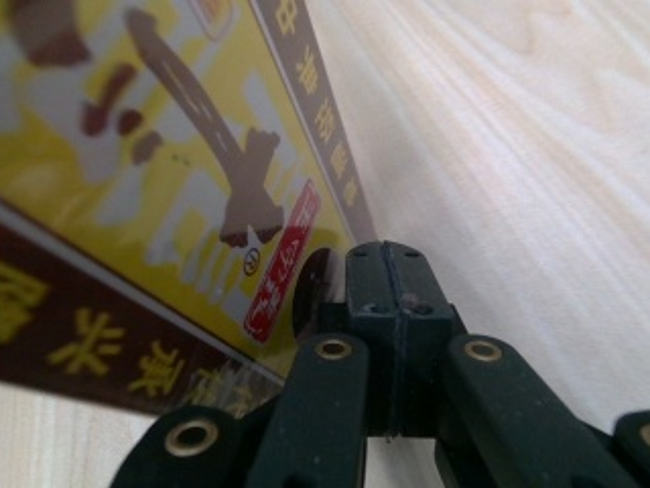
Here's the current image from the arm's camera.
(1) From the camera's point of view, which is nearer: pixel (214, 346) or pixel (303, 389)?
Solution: pixel (303, 389)
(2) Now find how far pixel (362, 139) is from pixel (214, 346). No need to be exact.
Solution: 9 cm
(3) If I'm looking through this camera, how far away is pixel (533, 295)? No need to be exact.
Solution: 11 cm
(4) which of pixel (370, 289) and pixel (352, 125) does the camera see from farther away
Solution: pixel (352, 125)
